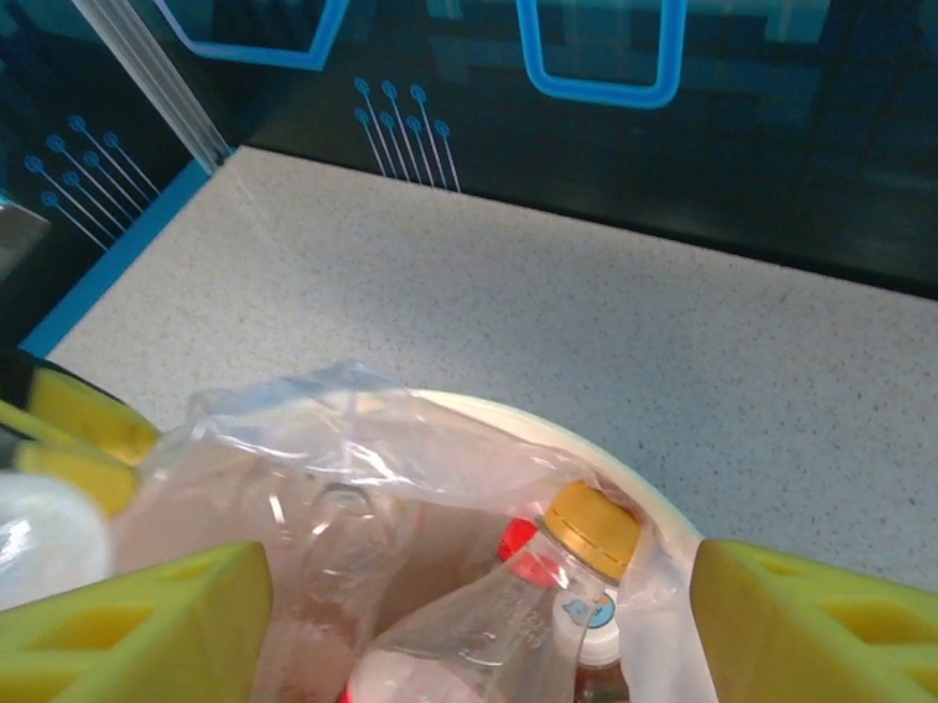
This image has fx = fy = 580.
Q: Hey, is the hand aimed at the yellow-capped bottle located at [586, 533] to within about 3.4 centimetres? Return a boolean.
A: False
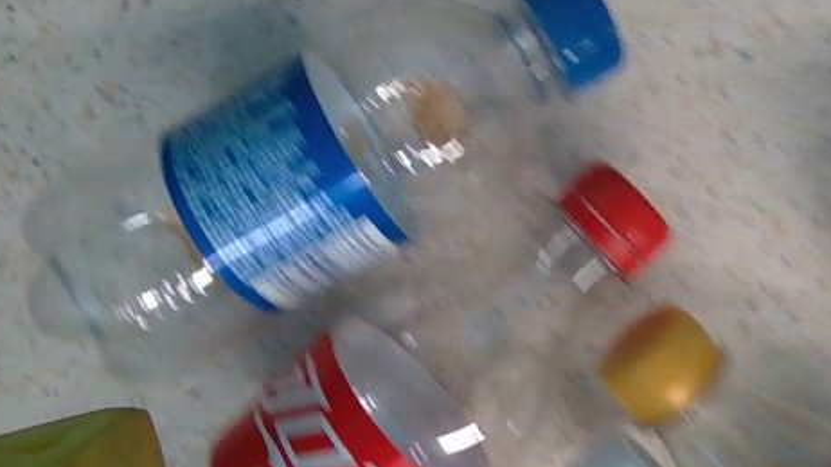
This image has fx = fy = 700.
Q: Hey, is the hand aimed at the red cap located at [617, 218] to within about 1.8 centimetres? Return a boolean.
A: False
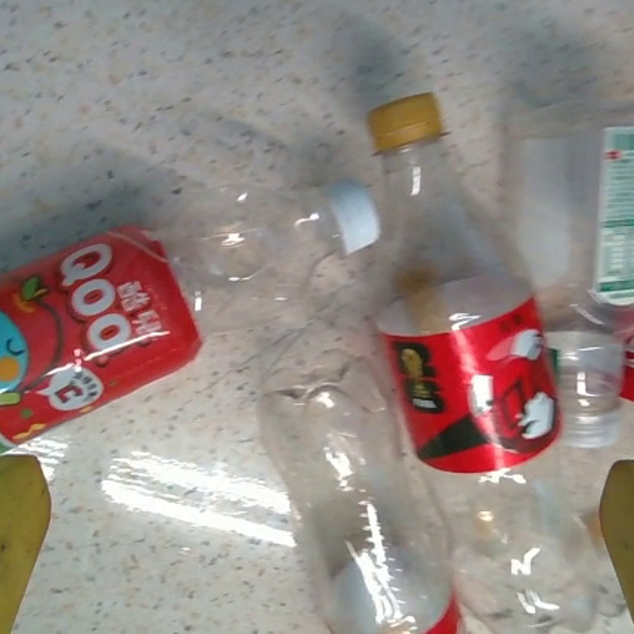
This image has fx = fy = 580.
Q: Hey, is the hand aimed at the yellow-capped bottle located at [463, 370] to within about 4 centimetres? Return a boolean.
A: False
